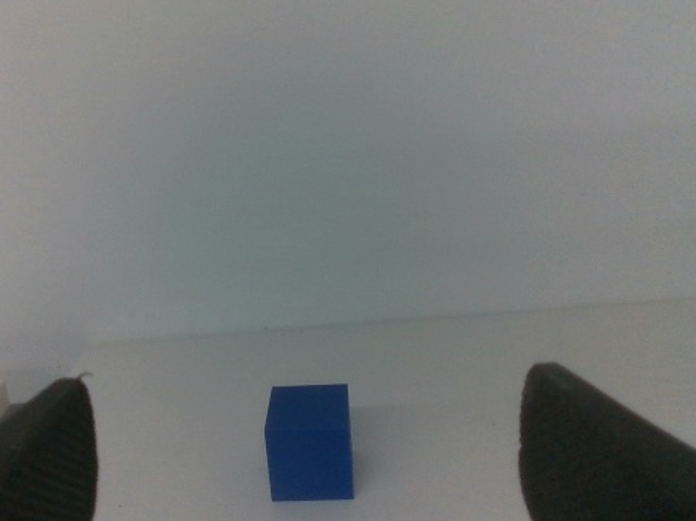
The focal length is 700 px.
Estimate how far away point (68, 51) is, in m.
0.58
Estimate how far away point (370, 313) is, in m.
0.66
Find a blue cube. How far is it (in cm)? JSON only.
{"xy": [308, 442], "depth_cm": 41.3}
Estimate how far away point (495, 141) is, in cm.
60.4
